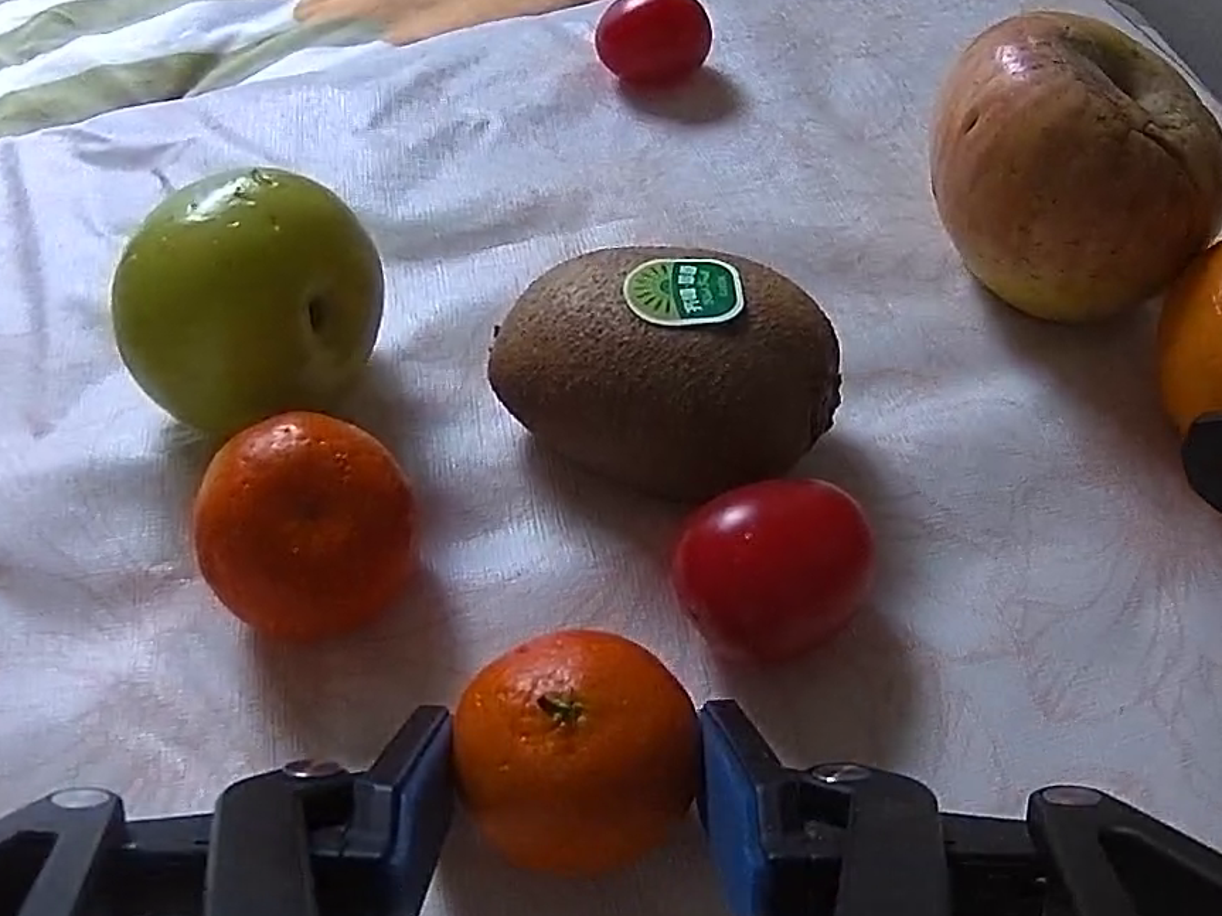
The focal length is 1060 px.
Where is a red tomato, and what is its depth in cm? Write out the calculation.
Position in the image: (776, 559)
Opposite edges: (686, 612), (867, 521)
Size in pixels = √((867 - 686)² + (612 - 521)²) = 203 px
Actual size ≈ 3.4 cm
Distance = focal length · actual size / size in pixels = 1060 · 3.4 / 203 = 17.8 cm
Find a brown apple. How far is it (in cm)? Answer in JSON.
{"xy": [1075, 157], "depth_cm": 18.5}
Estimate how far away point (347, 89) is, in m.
0.293
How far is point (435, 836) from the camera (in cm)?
12.7
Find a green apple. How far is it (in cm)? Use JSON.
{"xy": [248, 290], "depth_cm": 18.5}
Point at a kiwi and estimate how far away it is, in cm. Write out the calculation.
Position in the image: (681, 412)
Opposite edges: (513, 306), (828, 425)
Size in pixels = √((828 - 513)² + (425 - 306)²) = 337 px
Actual size ≈ 6.1 cm
Distance = focal length · actual size / size in pixels = 1060 · 6.1 / 337 = 19.2 cm
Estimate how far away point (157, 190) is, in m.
0.266
